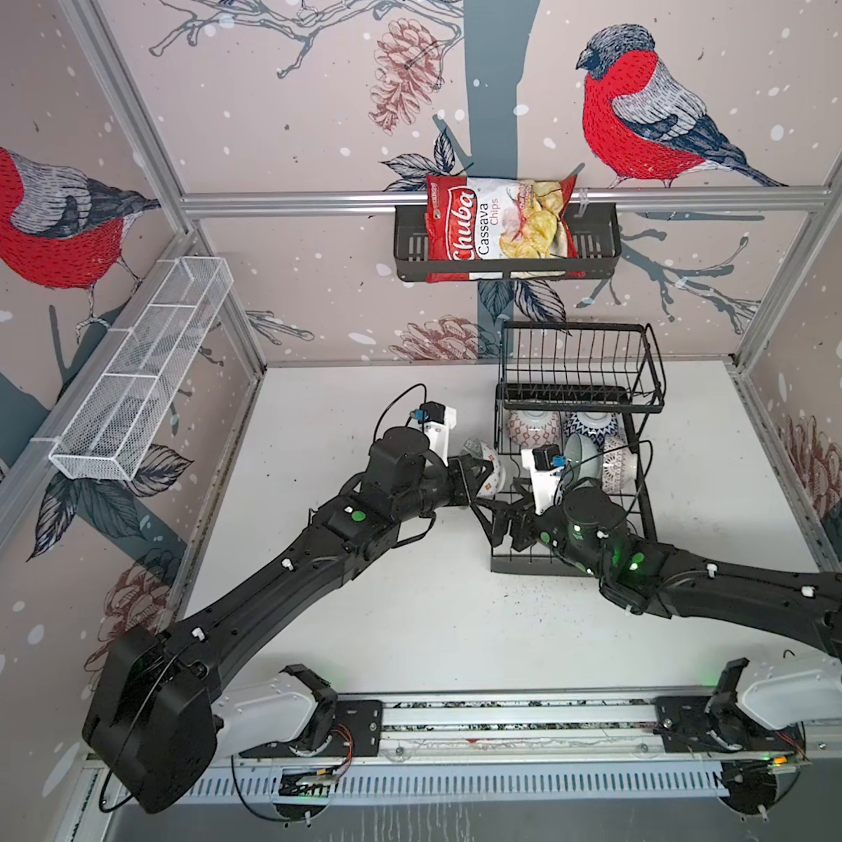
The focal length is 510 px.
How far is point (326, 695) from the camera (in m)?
0.650
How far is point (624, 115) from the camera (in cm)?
86.8
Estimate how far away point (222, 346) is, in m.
1.147
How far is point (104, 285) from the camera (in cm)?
78.5
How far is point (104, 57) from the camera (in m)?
0.751
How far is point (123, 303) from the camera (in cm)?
82.3
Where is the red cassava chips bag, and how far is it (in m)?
(467, 219), 0.883 m
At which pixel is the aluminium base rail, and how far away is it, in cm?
(490, 730), 75.9 cm
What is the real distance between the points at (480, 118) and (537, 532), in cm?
68.5
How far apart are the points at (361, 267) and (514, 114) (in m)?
0.425
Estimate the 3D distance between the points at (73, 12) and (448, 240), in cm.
59.9
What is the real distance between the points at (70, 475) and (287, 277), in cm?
57.9
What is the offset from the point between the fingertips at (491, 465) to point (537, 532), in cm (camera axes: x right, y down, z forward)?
6.1, 8.2, -7.9
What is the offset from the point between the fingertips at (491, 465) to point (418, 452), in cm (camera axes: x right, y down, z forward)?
-9.1, -3.6, -18.1
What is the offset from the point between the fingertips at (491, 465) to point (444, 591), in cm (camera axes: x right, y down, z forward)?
-7.8, 23.1, 11.0
